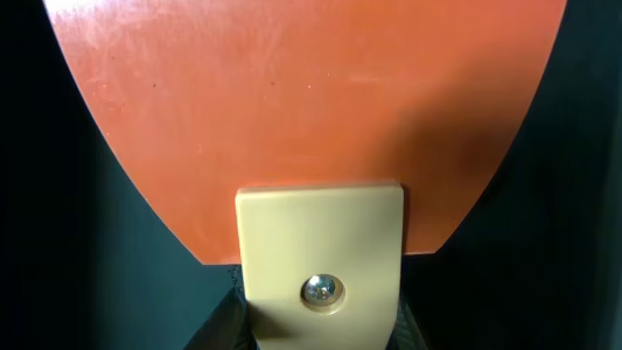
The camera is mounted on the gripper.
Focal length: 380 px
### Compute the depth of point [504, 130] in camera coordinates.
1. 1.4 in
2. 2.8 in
2. 2.8 in

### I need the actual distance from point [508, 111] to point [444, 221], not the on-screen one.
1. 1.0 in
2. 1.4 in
1. 1.0 in

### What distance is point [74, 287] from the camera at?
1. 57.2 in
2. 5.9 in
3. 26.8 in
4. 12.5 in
2. 5.9 in

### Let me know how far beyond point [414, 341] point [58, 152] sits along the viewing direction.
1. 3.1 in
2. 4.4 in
1. 3.1 in

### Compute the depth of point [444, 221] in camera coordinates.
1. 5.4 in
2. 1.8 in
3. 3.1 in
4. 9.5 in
3. 3.1 in

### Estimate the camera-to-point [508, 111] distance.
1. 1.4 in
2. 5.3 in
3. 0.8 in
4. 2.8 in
4. 2.8 in

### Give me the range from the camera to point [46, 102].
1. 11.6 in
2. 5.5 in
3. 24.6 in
2. 5.5 in

